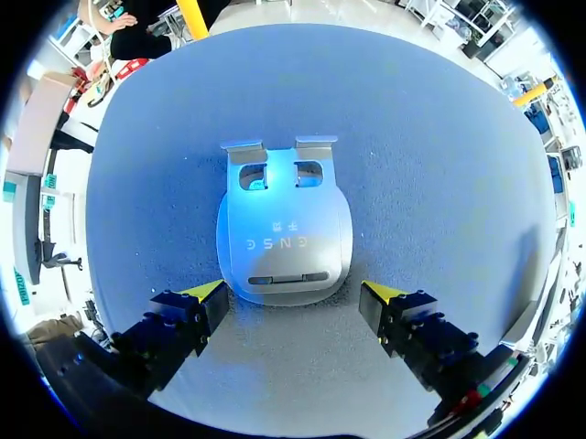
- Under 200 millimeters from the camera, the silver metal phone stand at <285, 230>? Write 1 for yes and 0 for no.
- 1
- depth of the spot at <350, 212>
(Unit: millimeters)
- 119 millimeters
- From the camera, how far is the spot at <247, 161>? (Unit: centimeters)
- 10.0 centimeters
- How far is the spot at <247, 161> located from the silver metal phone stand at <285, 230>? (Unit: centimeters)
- 4.2 centimeters
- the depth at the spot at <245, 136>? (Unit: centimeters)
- 12.0 centimeters
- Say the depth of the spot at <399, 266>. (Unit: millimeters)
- 118 millimeters
